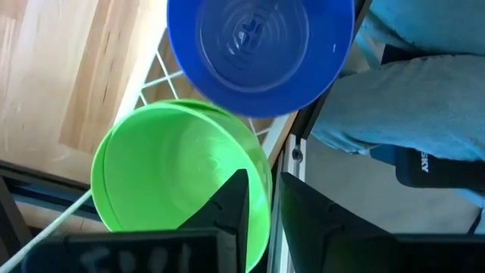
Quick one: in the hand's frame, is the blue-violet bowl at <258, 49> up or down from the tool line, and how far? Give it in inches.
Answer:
up 2.2
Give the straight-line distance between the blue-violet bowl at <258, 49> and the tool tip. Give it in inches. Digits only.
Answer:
4.9
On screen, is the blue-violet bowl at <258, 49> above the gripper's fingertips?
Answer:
yes
